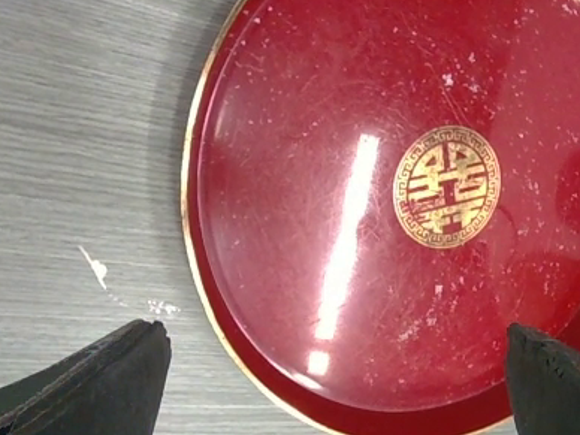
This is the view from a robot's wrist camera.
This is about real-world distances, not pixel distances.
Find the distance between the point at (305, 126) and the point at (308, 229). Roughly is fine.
0.05 metres.
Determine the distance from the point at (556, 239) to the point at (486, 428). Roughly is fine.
0.13 metres.
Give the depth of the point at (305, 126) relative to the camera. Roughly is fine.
0.30 metres.
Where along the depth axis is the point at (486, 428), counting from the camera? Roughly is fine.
0.34 metres.
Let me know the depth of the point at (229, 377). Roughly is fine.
0.32 metres.
